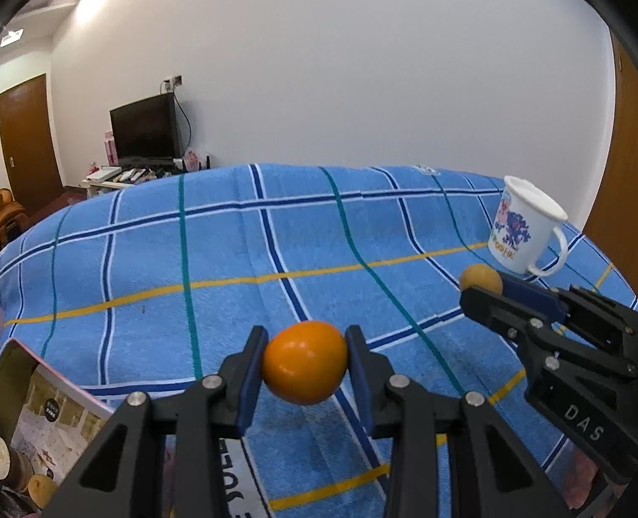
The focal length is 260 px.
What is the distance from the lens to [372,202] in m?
0.269

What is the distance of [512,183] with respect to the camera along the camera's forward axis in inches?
9.65

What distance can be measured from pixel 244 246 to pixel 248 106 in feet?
4.253

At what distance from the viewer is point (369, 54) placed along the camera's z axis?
2.850ft

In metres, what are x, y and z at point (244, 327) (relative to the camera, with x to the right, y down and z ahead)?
(-0.051, 0.048, 0.169)

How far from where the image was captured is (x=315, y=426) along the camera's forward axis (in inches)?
4.74

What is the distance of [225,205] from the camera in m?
0.229

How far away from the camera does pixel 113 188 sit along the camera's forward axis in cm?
134.3

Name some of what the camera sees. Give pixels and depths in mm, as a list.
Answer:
- orange (305, 362): 92 mm

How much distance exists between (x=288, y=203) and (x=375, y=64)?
1.079 meters

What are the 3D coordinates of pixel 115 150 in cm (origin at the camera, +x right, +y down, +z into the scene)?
(-164.2, -91.4, 147.0)

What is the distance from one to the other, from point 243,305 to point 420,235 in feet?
0.684

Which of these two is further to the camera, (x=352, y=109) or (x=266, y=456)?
(x=352, y=109)

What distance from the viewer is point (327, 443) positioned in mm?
113

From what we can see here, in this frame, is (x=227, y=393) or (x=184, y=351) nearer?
(x=227, y=393)

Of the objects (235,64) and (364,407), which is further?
(235,64)

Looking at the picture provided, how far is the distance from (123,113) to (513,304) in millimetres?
2148

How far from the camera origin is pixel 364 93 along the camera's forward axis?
99.0 centimetres
